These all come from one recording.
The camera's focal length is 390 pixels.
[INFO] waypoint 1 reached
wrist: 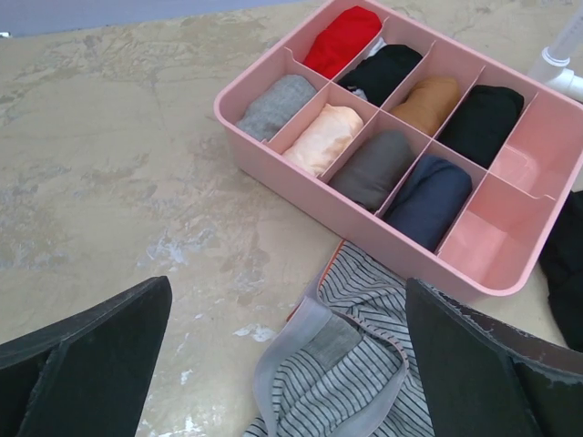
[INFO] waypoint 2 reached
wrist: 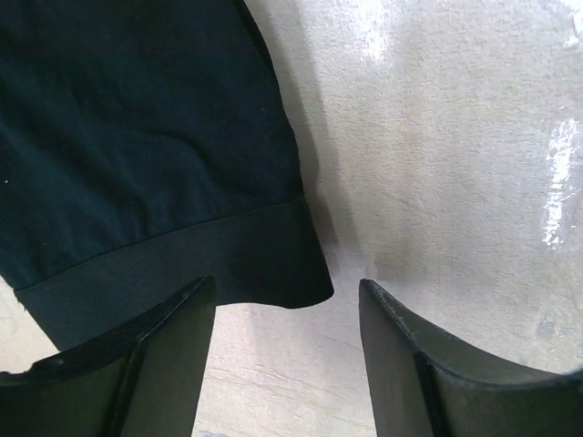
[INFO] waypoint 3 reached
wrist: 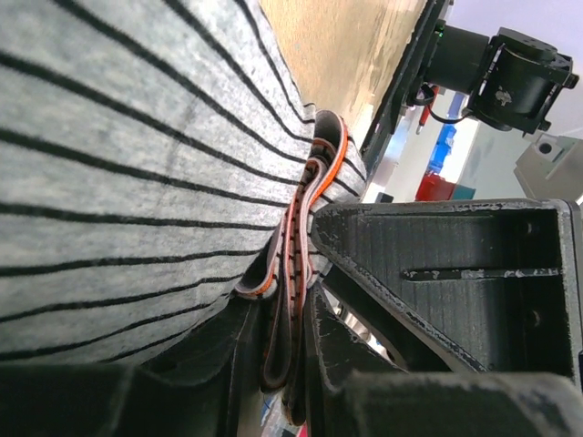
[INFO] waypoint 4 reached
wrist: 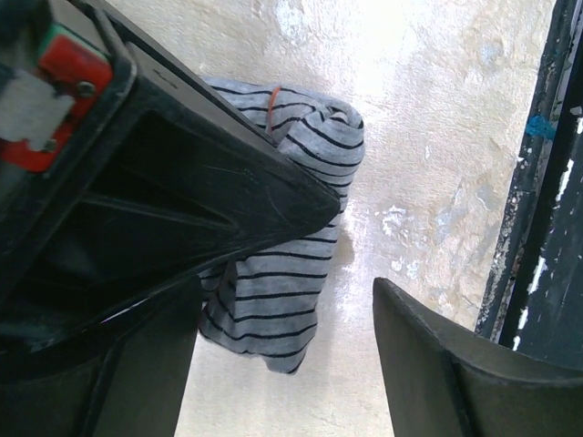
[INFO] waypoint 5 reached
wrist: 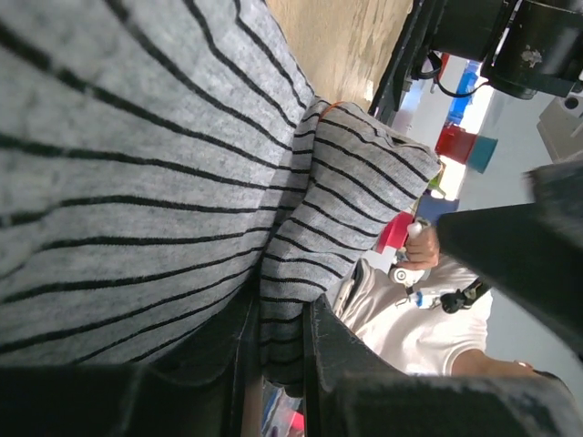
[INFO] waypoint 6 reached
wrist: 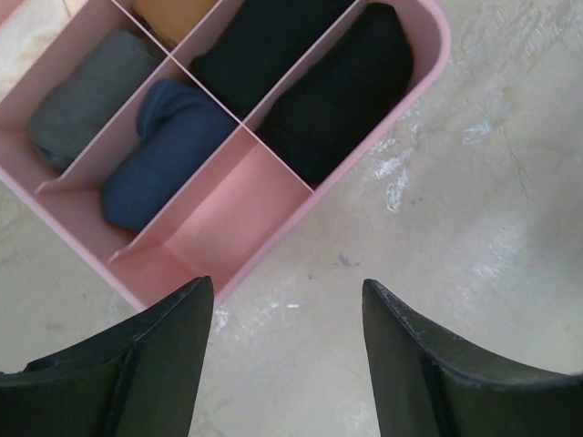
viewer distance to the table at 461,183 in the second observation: 5.3 inches
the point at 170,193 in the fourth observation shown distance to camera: 3.5 inches
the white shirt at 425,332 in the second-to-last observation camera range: 45.7 inches
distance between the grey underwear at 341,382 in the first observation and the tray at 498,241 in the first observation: 8.7 inches
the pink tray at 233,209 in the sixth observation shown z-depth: 12.1 inches
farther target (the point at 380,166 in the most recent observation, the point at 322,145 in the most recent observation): the point at 380,166 in the most recent observation
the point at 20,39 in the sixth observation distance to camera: 10.1 inches
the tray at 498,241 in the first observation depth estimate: 15.6 inches
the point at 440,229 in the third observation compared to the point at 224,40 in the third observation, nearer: the point at 224,40 in the third observation
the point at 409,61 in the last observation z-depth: 9.3 inches
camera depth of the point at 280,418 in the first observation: 12.7 inches
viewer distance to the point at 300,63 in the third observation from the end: 5.7 inches
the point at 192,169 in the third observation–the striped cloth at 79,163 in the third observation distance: 0.9 inches
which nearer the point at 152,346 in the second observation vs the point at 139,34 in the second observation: the point at 152,346 in the second observation
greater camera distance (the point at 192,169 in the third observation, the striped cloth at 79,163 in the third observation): the point at 192,169 in the third observation
